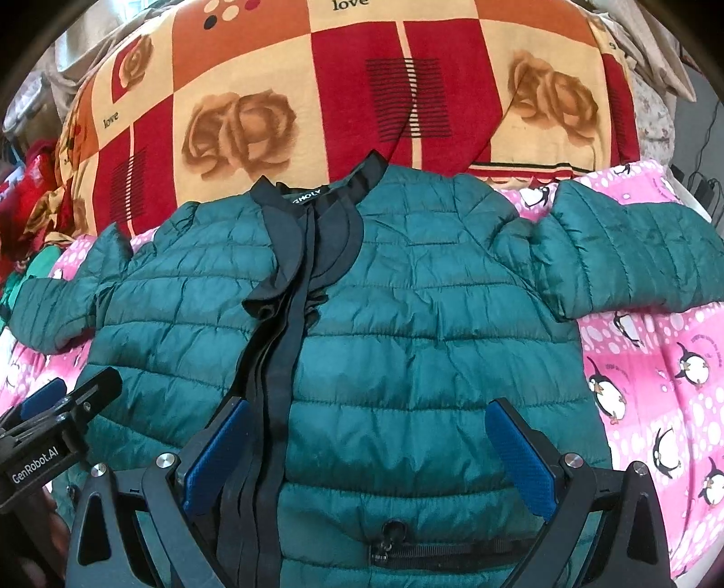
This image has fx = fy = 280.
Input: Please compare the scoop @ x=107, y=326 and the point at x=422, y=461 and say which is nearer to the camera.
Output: scoop not visible
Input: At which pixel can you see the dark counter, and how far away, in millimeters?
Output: dark counter not found
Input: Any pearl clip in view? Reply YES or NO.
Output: NO
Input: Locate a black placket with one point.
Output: x=281, y=344
